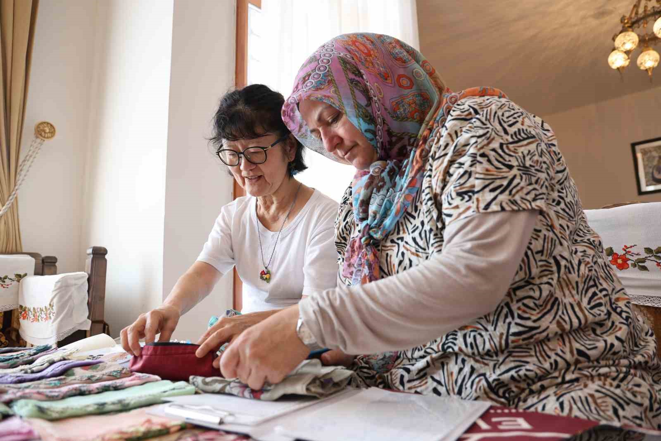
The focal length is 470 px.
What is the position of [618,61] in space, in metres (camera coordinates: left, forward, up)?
(-1.97, 3.21, 1.09)

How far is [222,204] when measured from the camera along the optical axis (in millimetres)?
2428

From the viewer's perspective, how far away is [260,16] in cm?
266

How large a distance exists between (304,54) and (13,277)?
1.76m

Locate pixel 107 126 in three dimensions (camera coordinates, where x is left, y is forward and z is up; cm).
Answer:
(138, 290, 58)

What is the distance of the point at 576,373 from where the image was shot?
26.1 inches

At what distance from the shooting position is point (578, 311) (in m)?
0.69

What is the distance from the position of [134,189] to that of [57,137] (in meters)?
0.90

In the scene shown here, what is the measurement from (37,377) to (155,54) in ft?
6.74

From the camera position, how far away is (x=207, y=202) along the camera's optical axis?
2.37m

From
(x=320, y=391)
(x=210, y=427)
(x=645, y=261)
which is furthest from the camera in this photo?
(x=645, y=261)

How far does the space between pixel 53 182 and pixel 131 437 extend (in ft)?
9.72

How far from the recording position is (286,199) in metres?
1.57

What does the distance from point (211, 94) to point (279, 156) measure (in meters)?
1.14

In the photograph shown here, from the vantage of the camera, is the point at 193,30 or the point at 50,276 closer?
the point at 50,276

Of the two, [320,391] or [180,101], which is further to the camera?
[180,101]

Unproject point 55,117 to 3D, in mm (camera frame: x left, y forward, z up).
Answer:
(1745, 2967, 651)

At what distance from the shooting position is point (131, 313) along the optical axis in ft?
7.94

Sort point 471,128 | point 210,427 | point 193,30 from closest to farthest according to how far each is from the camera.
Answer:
point 210,427
point 471,128
point 193,30

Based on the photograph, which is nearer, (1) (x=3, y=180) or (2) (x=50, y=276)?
(2) (x=50, y=276)

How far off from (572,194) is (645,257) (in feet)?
2.94

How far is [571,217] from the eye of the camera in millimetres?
763

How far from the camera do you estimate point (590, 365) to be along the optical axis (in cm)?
67
